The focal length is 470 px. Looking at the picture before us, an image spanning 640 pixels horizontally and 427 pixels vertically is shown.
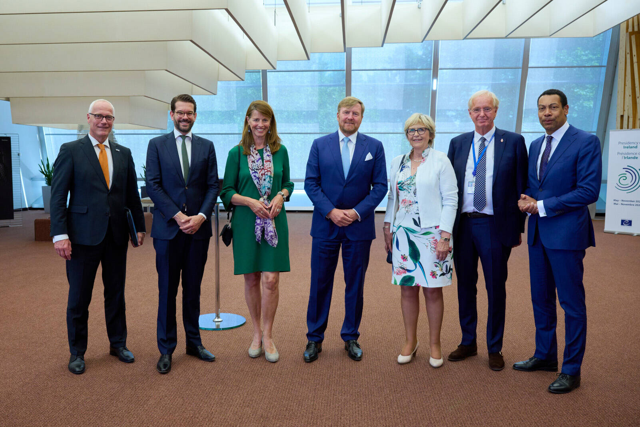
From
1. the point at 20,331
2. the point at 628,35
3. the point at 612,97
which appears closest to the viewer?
the point at 20,331

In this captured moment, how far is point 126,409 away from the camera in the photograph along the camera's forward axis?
100.0 inches

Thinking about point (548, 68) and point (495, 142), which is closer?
point (495, 142)

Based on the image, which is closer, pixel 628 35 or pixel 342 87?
pixel 628 35

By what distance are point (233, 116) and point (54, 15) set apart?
7688 mm

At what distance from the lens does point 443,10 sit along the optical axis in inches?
321

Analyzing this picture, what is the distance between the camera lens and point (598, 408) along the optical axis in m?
2.58

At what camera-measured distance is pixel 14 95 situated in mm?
7469

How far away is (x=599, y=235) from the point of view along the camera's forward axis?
9.04m

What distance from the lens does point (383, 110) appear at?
12.7 metres

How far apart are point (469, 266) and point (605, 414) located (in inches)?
43.6

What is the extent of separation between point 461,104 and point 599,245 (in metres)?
5.68

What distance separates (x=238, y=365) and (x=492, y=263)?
1819 millimetres

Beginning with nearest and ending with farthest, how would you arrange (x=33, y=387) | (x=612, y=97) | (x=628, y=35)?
(x=33, y=387)
(x=628, y=35)
(x=612, y=97)

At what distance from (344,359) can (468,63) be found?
1075 centimetres

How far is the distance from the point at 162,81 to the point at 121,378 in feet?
20.5

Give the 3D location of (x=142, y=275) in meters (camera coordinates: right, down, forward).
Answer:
(-2.18, 0.76, 5.75)

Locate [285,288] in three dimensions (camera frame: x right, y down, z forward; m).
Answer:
(-0.39, 0.83, 5.20)

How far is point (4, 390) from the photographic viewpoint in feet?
9.10

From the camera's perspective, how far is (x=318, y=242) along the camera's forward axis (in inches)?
130

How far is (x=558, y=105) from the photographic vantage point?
2.84m

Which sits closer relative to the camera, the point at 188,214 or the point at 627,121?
the point at 188,214

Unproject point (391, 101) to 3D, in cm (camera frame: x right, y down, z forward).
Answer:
(191, -302, 1265)
